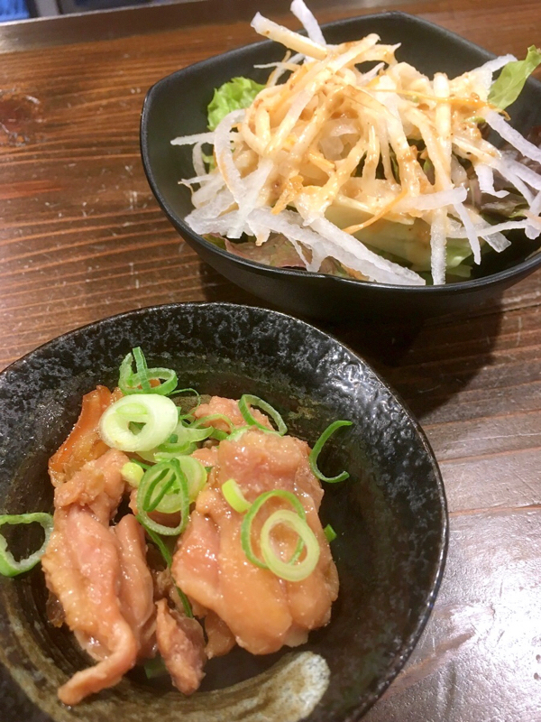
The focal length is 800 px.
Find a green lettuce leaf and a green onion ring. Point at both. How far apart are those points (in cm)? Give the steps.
Green lettuce leaf: at (231, 98), depth ~ 34.3 cm
Green onion ring: at (252, 515), depth ~ 20.2 cm
Difference in the image plane ~ 15.2 cm
Depth difference = 34.3 - 20.2 = 14.1 cm
Straight-line distance = sqrt(difference in the image plane**2 + depth difference**2) = sqrt(15.2**2 + 14.1**2) = 20.7 cm
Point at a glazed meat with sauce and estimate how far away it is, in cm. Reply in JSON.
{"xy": [201, 562], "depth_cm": 20.3}
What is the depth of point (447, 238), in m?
0.283
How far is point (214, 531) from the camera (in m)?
0.209
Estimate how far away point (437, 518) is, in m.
0.203
